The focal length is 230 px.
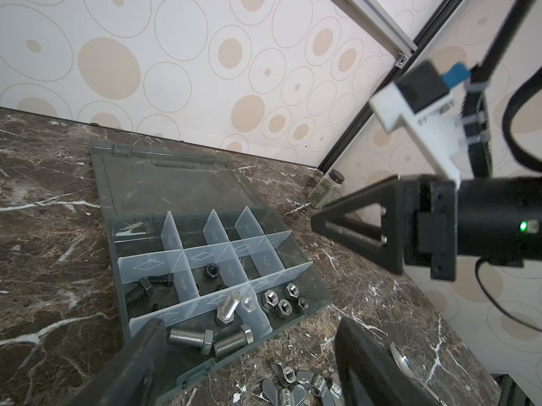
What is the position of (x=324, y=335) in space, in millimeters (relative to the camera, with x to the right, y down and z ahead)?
(85, 205, 387)

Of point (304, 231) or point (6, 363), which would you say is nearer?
point (6, 363)

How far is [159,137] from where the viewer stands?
540 mm

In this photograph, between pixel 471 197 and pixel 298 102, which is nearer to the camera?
pixel 471 197

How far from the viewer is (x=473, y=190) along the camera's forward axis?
0.180 metres

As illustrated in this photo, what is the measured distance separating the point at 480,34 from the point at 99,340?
0.998 meters

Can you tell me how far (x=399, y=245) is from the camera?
0.180 m

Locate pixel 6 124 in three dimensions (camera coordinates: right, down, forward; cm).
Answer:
(-42.5, -11.8, 32.6)

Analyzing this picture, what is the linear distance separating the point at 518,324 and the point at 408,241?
677 mm

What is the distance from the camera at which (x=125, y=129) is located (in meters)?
0.499

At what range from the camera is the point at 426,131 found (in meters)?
0.184

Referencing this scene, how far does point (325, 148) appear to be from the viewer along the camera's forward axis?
0.913 meters

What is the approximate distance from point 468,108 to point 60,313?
15.98 inches

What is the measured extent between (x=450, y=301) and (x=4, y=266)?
925mm

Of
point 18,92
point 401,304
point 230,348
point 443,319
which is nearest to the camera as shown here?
point 230,348

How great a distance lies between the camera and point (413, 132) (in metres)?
0.186

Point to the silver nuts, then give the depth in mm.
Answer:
(281, 302), 366 mm

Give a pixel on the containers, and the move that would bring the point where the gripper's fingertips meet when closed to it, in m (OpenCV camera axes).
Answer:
[144, 261], offset (-0.142, 0.015, 0.165)

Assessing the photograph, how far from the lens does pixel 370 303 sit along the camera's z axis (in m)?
0.508
